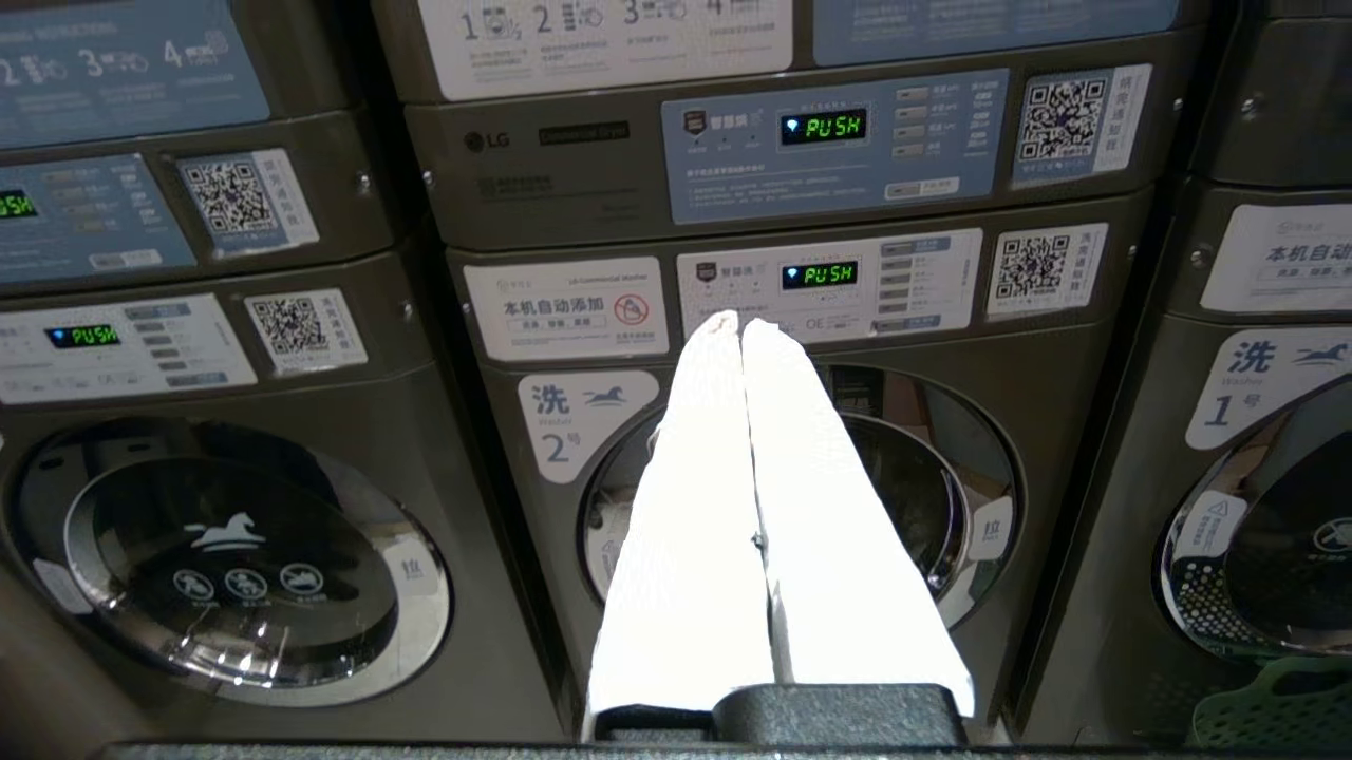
Query: Estimate the QR sticker located at <302, 320>'s real width, not how big it looks in the image. Use meters. Roughly is fine. Tell me briefly.
Result: Edge to edge, the QR sticker located at <302, 320> spans 0.09 m.
Query: What's the distance from my viewpoint to the QR sticker located at <302, 320>, in meters? Roughly is fine. Tell me briefly.
Result: The depth of the QR sticker located at <302, 320> is 0.69 m.
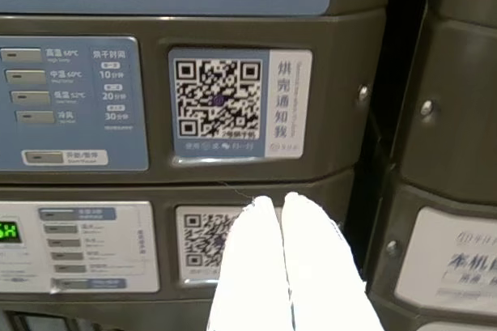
Query: What's the distance from my viewpoint to the QR sticker located at <218, 82>, in meters? Roughly is fine. Tell me briefly.
Result: The depth of the QR sticker located at <218, 82> is 0.37 m.
